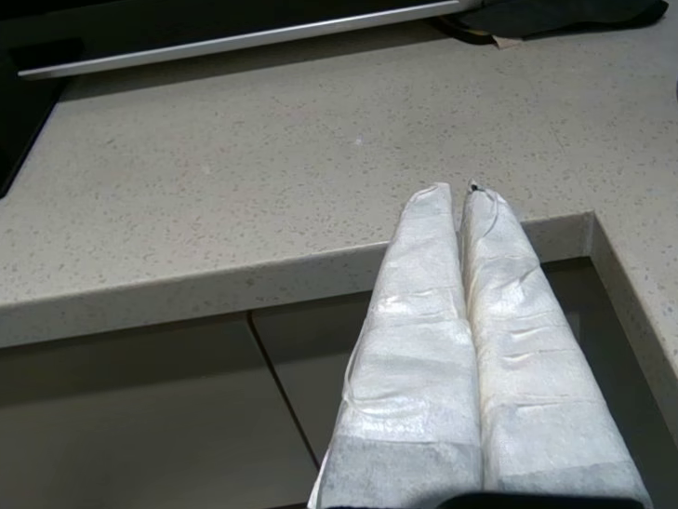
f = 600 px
In this picture, how far from the camera is the spot at pixel <484, 37>? Roughly is fine.
approximately 0.45 meters
In this picture, how far from the camera is the spot at pixel <460, 51>? Roughly is fine.
approximately 0.44 meters
In this picture, how far from the camera is the spot at pixel <215, 149>? Roughly is fine.
approximately 0.42 meters
In this picture, how far from the camera is the spot at pixel <661, 269>? Roughly is fine.
approximately 0.27 meters
In this picture, how far from the camera is the spot at pixel <590, 238>? Roughly is fine.
approximately 0.31 meters
